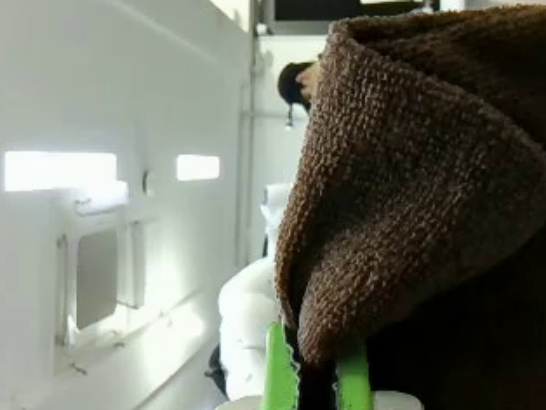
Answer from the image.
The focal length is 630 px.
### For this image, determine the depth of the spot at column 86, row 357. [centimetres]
304.5 cm.

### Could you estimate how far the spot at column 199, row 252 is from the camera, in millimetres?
4589 mm.

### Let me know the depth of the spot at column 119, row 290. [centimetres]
342.7 cm.

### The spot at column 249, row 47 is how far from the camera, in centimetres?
571.3 cm.

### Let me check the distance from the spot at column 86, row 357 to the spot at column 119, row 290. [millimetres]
489 mm.

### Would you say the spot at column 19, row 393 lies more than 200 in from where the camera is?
No.

